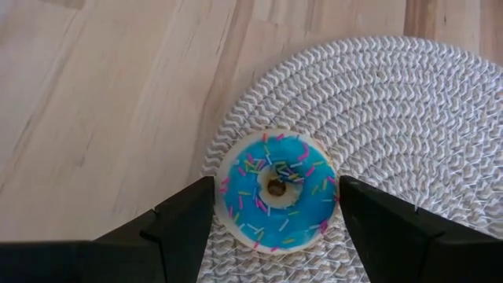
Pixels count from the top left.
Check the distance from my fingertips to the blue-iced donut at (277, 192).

about 13 millimetres

